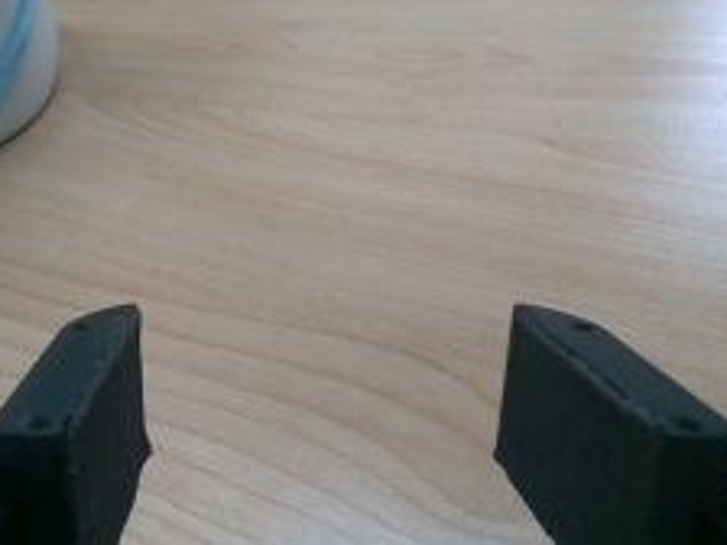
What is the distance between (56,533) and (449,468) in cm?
10.9

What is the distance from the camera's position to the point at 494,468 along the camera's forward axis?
0.160 metres

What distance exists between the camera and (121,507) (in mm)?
83

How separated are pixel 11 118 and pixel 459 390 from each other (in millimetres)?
225

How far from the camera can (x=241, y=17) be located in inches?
13.56

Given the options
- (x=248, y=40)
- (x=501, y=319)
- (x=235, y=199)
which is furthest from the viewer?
(x=248, y=40)

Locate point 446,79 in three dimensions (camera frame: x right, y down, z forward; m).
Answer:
(0.030, -0.072, 0.278)

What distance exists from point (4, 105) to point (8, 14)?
0.117ft

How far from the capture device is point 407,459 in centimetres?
16.3

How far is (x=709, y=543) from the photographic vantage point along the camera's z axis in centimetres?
7.5

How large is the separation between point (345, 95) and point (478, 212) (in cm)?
8.6

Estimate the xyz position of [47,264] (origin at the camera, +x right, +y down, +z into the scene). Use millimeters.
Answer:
(-107, -3, 228)

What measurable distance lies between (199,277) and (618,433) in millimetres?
157

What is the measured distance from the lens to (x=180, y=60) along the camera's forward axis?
0.322 meters

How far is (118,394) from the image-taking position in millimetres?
84

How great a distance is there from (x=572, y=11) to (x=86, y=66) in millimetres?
218

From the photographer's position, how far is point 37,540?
0.066 metres

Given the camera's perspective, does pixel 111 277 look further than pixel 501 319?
Yes

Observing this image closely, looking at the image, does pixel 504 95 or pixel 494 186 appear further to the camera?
pixel 504 95

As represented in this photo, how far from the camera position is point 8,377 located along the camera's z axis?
0.193 metres

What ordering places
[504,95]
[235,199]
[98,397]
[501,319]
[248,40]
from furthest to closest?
[248,40], [504,95], [235,199], [501,319], [98,397]

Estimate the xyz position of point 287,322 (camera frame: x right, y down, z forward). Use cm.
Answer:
(-2.2, 1.4, 19.7)

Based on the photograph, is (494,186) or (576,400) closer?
(576,400)
